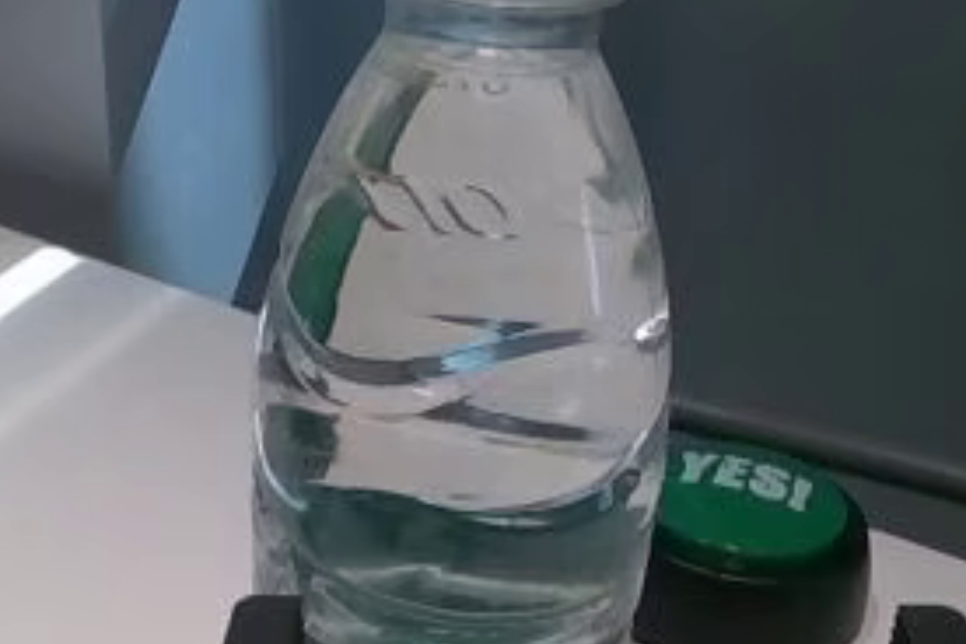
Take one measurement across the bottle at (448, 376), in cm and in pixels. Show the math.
Real size ≈ 5.6 cm
Endpoints: (260, 376), (666, 376)
Size in the image = 666 − 260 = 406 px
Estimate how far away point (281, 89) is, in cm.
81.5
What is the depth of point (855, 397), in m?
1.002
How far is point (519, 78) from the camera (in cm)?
16.9
